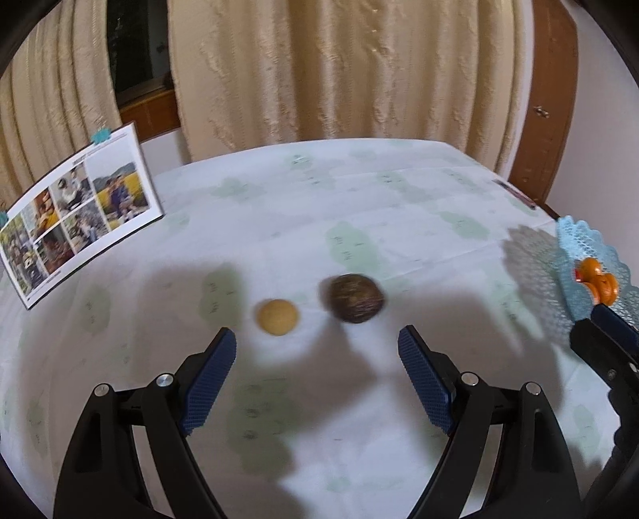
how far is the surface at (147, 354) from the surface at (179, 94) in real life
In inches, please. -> ~20 in
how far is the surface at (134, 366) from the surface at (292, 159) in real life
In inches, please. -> ~14 in
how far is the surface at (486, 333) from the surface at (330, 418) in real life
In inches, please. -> ~5 in
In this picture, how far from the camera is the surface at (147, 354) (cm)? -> Roughly 15 cm.
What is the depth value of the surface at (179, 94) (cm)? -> Roughly 36 cm from the viewpoint.
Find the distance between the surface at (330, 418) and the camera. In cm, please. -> 13 cm from the camera.
